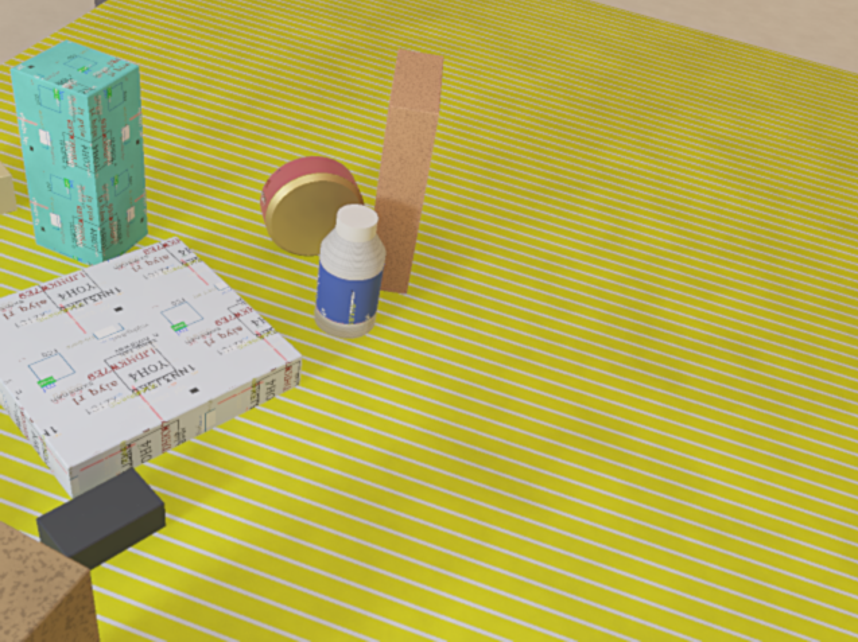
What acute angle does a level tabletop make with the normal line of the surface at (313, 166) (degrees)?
86
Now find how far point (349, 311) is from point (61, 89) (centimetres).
26.0
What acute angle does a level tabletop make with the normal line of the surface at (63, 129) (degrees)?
0
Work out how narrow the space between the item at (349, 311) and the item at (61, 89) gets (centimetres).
16.6
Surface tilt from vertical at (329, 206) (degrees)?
0
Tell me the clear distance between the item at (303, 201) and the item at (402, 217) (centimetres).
0.8
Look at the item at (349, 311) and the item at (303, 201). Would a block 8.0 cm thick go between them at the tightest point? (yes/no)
No.
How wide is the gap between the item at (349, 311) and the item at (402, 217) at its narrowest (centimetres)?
1.7
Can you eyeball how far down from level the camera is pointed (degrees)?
41
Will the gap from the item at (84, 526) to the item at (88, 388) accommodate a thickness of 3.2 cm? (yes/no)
No.
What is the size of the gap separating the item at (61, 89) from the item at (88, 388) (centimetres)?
2.4
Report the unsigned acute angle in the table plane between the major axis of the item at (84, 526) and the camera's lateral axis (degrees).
45
